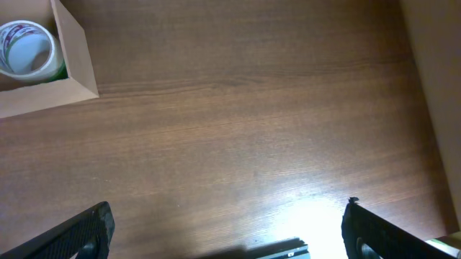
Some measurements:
**Question:** Project the fingertip-to-cardboard box @ [23, 99] vector onto the approach axis: how long is it?
**Answer:** roughly 261 mm

**Question:** What's the lateral misalignment of the cardboard box @ [23, 99] relative to the jaws?
**Answer:** left: 310 mm

